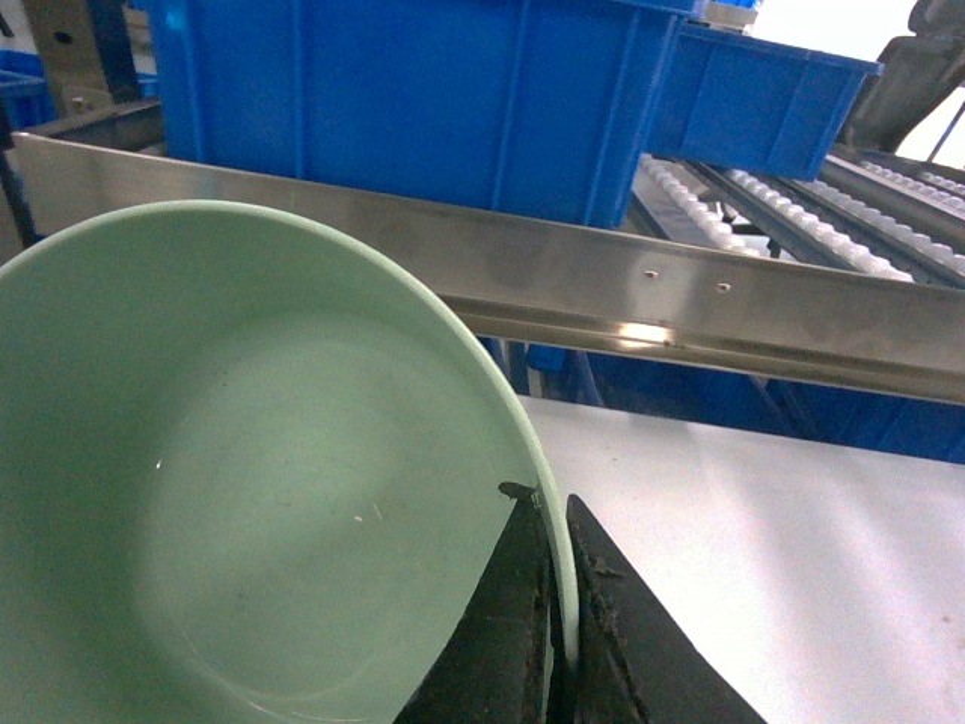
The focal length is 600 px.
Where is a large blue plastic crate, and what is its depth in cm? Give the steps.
Position in the image: (510, 106)
Endpoints: (165, 113), (652, 113)
Apparent size = 652 - 165 = 487 px
Real size ~ 33.3 cm
Distance = focal length * real size / apparent size = 600 * 33.3 / 487 = 41.0 cm
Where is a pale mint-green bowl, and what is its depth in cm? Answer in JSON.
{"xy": [260, 438], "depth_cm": 13.0}
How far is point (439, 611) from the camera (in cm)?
12.1
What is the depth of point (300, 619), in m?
0.127
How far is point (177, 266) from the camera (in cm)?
10.1
